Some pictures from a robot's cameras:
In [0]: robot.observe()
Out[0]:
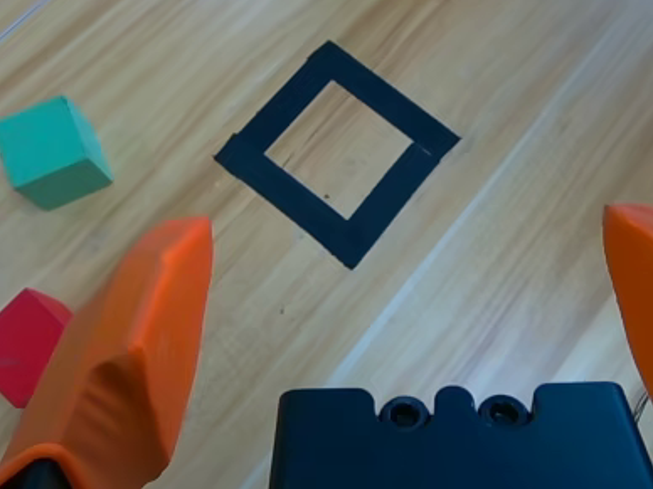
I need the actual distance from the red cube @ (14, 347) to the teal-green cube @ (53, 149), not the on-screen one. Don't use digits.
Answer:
Four inches
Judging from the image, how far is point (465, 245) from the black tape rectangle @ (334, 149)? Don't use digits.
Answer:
Four inches
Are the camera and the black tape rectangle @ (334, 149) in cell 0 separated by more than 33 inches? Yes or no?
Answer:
No
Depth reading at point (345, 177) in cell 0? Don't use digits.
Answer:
Fifteen inches
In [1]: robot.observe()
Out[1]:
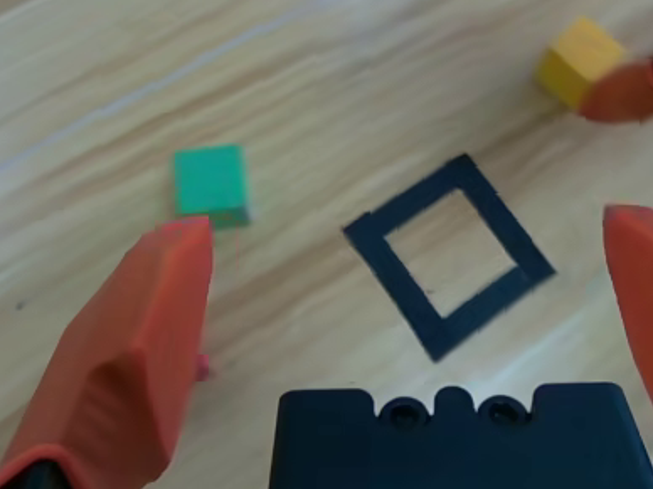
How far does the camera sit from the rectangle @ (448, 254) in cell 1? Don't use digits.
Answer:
Seventeen inches
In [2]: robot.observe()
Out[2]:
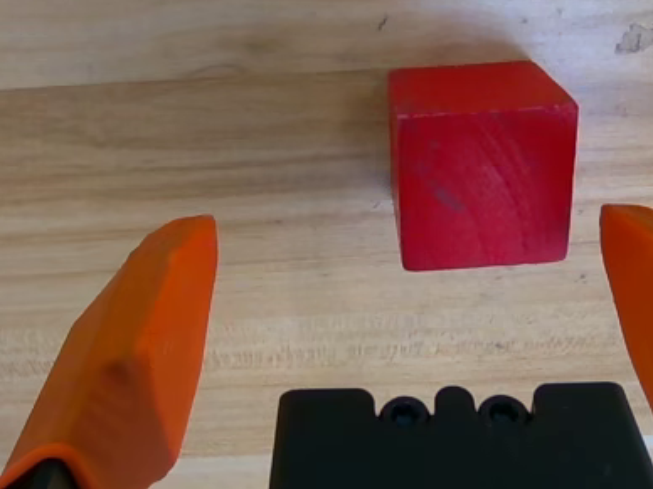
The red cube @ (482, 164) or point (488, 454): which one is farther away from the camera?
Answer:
The red cube @ (482, 164)
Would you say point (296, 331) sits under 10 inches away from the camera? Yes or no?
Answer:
Yes
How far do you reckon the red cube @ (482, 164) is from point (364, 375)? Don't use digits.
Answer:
Four inches
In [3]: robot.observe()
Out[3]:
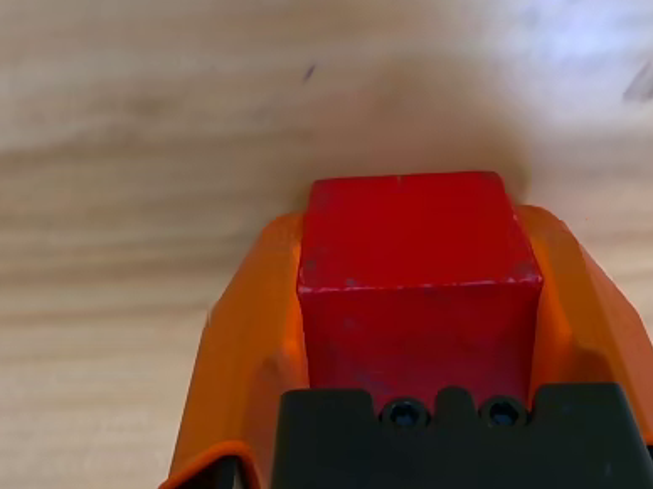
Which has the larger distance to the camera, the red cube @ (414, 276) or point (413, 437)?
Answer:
The red cube @ (414, 276)
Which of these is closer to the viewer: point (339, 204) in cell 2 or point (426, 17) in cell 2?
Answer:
Point (426, 17) in cell 2
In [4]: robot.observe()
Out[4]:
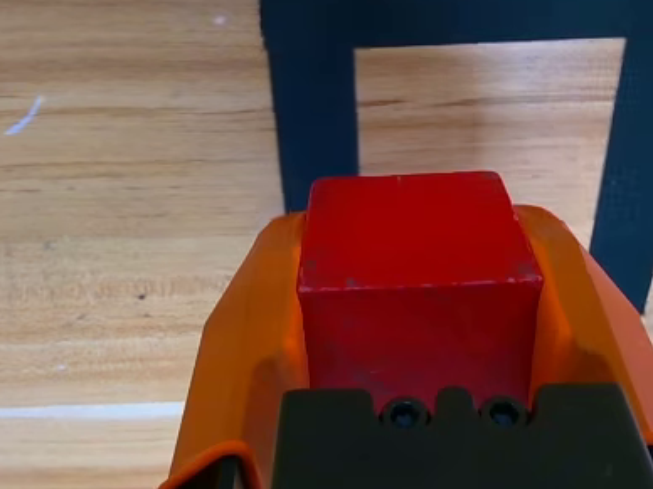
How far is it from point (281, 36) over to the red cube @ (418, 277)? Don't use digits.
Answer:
Three inches
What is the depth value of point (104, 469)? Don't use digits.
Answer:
Nine inches
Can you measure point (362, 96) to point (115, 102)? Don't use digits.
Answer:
Two inches
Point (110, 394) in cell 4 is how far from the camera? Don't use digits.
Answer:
Eight inches
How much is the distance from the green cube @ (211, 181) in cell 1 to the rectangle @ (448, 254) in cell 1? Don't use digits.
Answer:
Six inches
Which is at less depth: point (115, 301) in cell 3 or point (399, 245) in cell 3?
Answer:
Point (399, 245) in cell 3
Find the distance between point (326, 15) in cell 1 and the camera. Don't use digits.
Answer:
Nineteen inches
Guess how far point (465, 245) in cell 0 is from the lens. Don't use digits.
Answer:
Fourteen inches
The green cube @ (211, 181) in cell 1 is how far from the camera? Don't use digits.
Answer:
Fifteen inches
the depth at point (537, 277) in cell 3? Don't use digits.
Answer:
Four inches
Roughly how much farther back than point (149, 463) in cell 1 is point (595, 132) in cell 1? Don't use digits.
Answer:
Fourteen inches
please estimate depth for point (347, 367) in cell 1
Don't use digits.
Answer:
Sixteen inches
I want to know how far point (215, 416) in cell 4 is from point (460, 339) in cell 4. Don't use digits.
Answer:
Two inches
